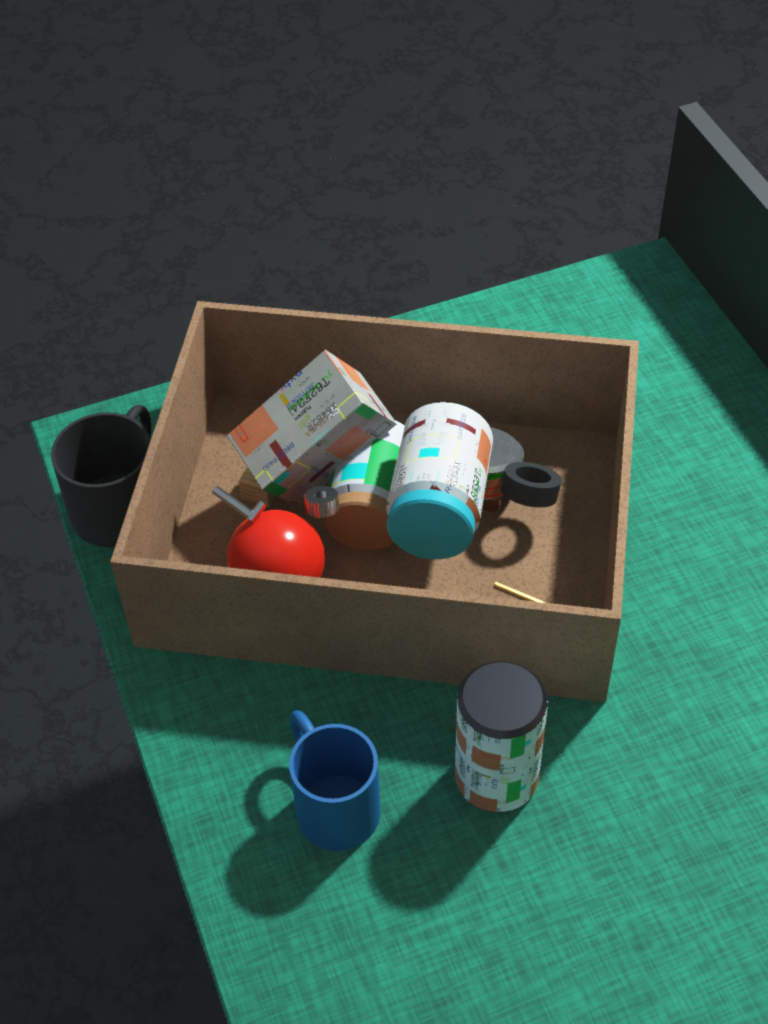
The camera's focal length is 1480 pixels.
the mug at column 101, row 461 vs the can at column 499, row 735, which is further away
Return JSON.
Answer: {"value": "mug"}
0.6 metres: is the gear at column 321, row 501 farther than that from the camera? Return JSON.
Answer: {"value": true}
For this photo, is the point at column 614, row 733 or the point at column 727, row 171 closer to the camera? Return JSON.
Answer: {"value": "point at column 614, row 733"}
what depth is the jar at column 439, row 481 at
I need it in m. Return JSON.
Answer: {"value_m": 1.18}
